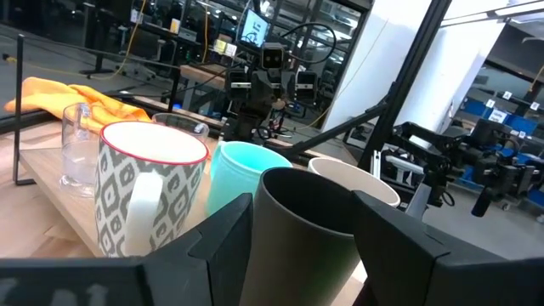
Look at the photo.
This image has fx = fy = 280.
Which way should I jog the tool to line it up with the white patterned mug located at [150, 171], left or right?
A) right
B) left
B
Estimate how much forward motion is left before the fingertips draw even with the black cup. No need to be exact.
2 cm.
Figure out the distance from the fingertips to the handle located at [144, 201].
A) 7 cm
B) 12 cm
C) 22 cm
D) 38 cm
B
What left/right and up/down correction puts the black cup dead ahead of the jaws?
A) right: 1 cm, up: 4 cm
B) right: 1 cm, down: 4 cm
B
Suppose you drive the end effector forward by 10 cm. Would you still come up short of the white patterned mug located at [150, 171]?
A) Yes
B) No
B
